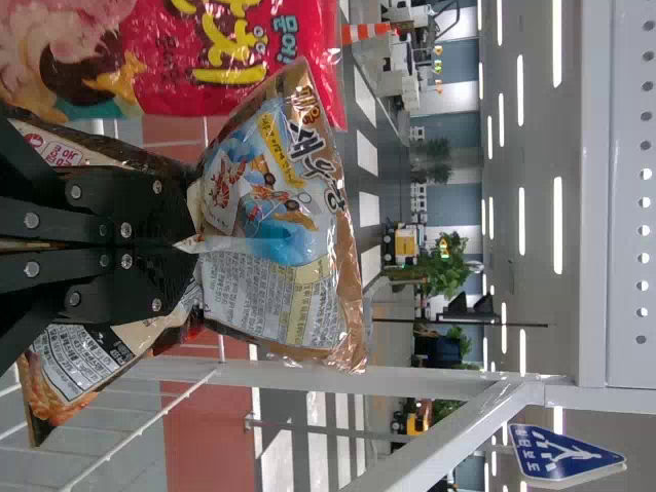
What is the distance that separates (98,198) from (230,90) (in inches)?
5.61

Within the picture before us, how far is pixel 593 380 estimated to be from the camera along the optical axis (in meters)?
0.244

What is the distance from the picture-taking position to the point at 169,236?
0.515 feet

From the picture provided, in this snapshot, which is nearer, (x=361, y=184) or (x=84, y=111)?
(x=84, y=111)

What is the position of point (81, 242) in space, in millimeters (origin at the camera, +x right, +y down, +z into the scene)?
(-71, -1, 117)

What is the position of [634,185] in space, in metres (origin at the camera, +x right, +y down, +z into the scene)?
(0.165, -0.033, 0.214)

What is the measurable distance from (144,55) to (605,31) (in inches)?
9.68

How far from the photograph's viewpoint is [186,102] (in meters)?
0.236

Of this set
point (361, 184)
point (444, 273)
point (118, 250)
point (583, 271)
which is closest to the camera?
point (118, 250)

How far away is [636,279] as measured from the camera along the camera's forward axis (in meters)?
0.225

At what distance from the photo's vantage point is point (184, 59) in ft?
0.752

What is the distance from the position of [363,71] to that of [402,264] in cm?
328.2

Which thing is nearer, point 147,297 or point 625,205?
point 147,297

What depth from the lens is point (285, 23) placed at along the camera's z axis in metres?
0.242

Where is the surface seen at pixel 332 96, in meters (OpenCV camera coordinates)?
(0.003, -0.097, 0.260)

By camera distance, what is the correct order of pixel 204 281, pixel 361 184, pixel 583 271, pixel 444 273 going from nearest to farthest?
pixel 204 281 < pixel 583 271 < pixel 361 184 < pixel 444 273

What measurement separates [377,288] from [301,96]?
614.4 centimetres

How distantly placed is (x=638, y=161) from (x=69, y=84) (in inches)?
12.20

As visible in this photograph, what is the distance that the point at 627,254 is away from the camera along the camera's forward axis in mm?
222

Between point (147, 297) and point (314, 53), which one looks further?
point (314, 53)

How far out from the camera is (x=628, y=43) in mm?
203

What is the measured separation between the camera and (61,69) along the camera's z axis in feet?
0.715

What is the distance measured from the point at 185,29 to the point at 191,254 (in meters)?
0.139
